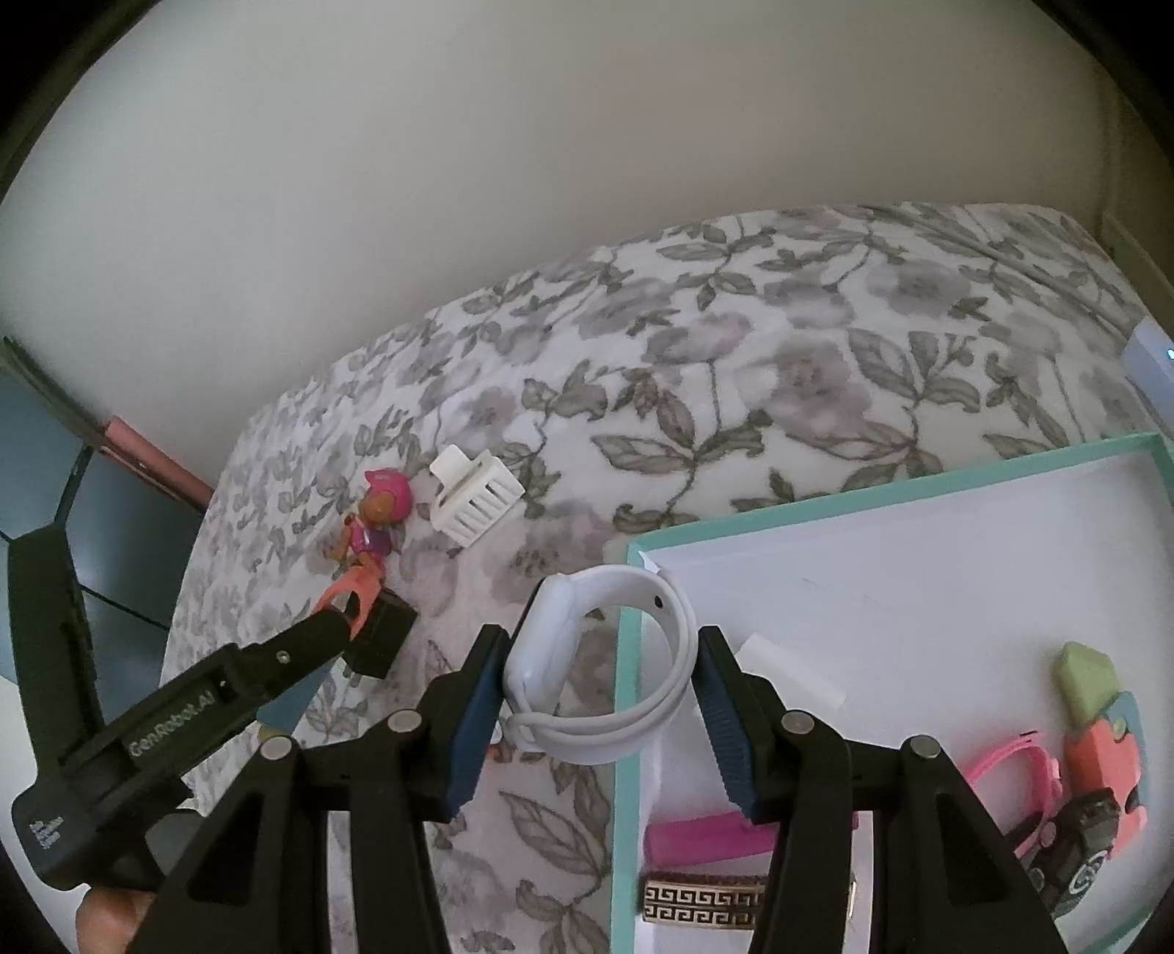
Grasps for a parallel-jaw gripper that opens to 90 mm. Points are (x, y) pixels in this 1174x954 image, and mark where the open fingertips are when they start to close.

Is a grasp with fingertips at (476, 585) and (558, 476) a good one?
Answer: No

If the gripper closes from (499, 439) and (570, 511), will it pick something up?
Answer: No

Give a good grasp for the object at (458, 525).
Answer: [[437, 544], [510, 448]]

